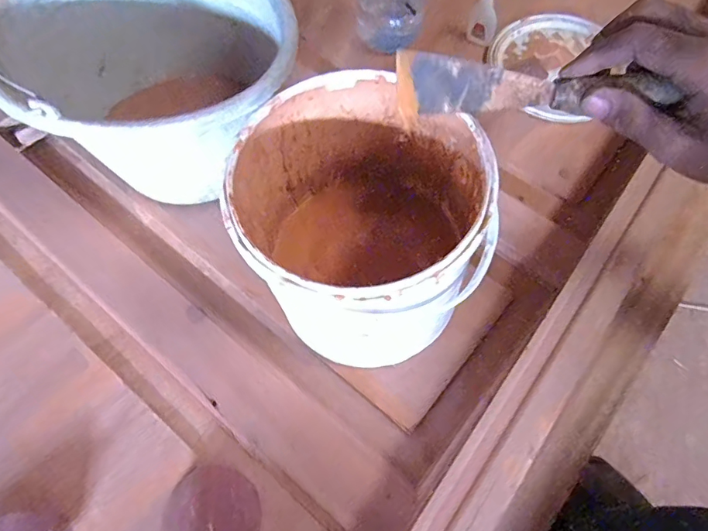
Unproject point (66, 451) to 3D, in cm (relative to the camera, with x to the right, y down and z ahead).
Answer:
(-24.3, 15.9, 43.3)

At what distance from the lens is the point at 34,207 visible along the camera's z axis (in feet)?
1.80

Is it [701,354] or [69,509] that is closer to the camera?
[69,509]

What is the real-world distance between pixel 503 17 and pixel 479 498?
2.262 feet

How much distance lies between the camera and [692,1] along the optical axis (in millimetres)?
684

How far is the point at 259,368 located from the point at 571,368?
0.911 feet

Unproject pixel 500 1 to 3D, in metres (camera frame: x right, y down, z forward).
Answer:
(0.225, -0.402, 0.709)

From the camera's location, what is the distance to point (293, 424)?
0.43 metres

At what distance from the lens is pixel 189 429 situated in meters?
0.44

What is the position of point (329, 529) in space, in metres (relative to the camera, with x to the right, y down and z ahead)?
(-0.018, 0.215, 0.393)

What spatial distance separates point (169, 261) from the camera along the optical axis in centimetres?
51.1

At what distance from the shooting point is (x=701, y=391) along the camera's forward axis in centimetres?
144.9

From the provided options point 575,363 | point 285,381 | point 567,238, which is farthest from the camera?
point 567,238

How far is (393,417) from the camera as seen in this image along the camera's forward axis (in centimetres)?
42.8

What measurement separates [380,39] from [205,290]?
37.7 centimetres

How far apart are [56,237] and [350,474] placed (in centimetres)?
39.1

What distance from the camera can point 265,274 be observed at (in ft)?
0.97

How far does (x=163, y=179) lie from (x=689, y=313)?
1744 millimetres

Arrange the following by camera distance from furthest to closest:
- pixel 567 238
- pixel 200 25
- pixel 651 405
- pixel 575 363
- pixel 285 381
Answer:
pixel 651 405, pixel 200 25, pixel 567 238, pixel 285 381, pixel 575 363

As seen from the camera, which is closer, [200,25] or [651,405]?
[200,25]

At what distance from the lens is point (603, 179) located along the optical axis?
49.1 centimetres

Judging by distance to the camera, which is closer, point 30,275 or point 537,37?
point 30,275

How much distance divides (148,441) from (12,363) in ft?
0.51
